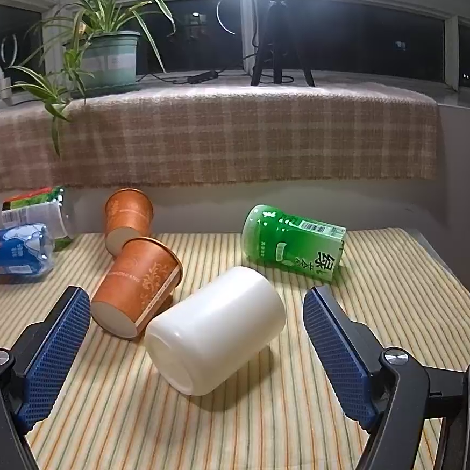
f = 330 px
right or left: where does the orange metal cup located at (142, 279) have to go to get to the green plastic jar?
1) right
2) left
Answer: 1
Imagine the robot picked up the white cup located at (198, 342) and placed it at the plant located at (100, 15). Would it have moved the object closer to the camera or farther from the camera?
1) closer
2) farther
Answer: 2
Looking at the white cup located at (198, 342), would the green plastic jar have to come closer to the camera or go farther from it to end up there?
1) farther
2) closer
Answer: 2
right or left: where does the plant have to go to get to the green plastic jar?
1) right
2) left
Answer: 1
